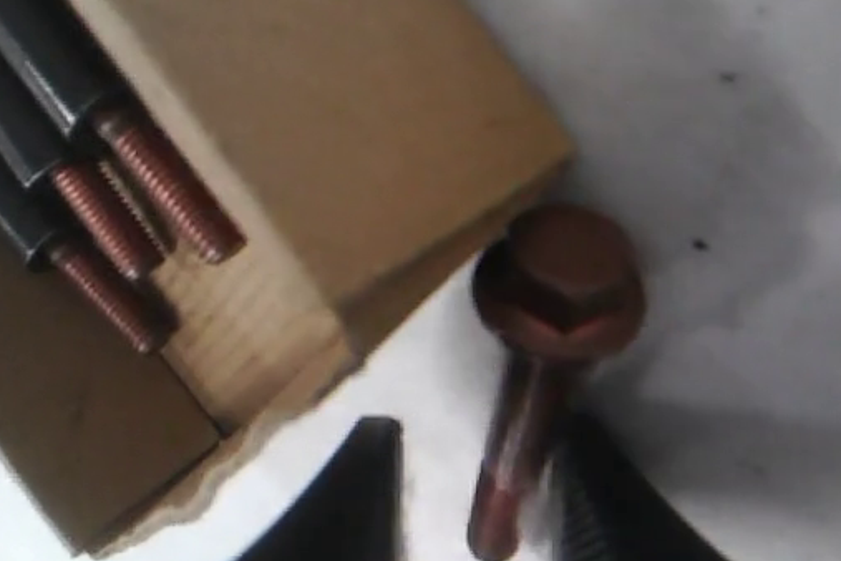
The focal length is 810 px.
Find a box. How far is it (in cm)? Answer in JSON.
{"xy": [291, 34], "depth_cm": 7.9}
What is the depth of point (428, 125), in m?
0.084
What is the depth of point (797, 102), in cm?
8.0
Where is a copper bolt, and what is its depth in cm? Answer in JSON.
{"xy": [140, 145], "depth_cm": 14.5}
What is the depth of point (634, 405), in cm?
11.2
